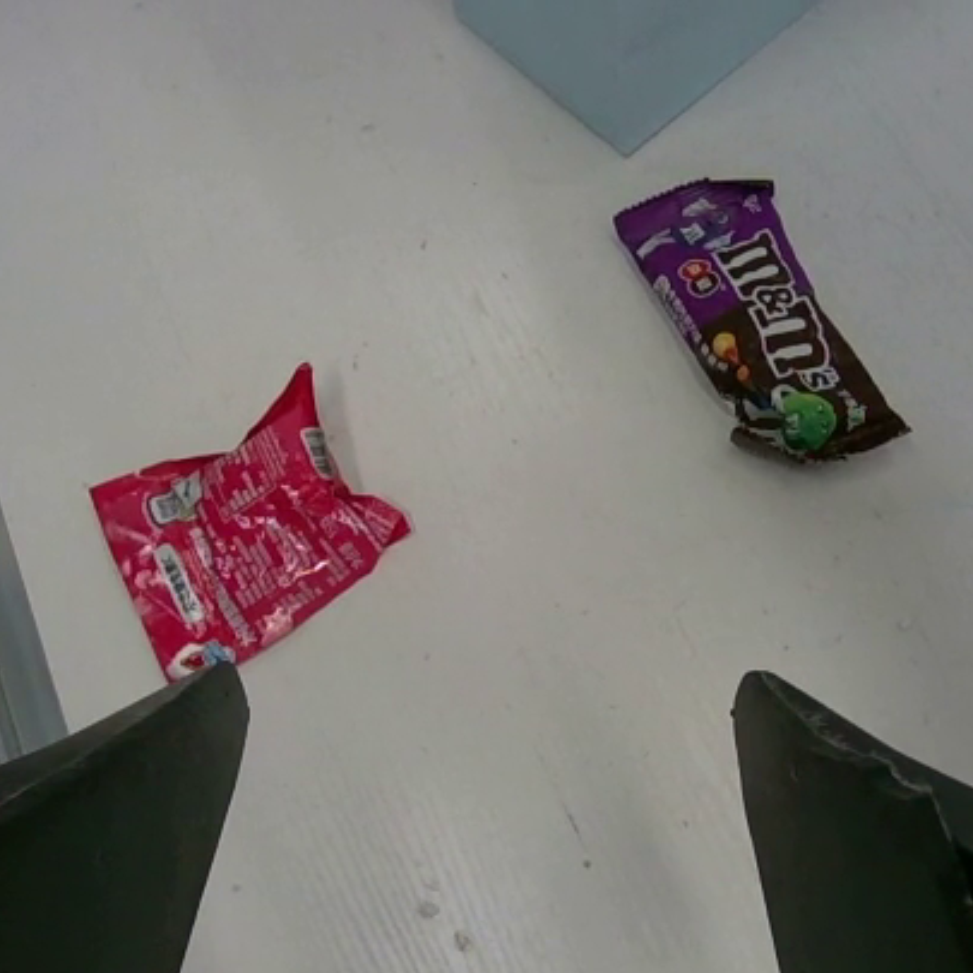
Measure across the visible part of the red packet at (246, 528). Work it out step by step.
Physical size ≈ 9.1 cm
Edge pixels: (133, 595), (338, 475)
Apparent size = √((338 - 133)² + (595 - 475)²) = 238 px
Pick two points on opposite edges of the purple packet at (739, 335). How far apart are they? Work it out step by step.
Physical size ≈ 4.6 cm
Edge pixels: (697, 359), (813, 295)
Apparent size = √((813 - 697)² + (359 - 295)²) = 132 px
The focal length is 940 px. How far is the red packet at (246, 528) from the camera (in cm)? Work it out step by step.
Depth = focal length × physical size / apparent size = 940 × 9.1 / 238 = 35.9 cm
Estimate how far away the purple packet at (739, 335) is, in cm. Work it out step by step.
Depth = focal length × physical size / apparent size = 940 × 4.6 / 132 = 32.8 cm
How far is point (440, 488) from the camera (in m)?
0.35
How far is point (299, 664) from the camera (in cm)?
34.2
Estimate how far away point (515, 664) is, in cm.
33.0
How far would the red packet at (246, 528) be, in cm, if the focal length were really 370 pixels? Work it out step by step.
Depth = focal length × physical size / apparent size = 370 × 9.1 / 238 = 14.1 cm
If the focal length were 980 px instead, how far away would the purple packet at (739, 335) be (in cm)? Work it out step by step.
Depth = focal length × physical size / apparent size = 980 × 4.6 / 132 = 34.2 cm
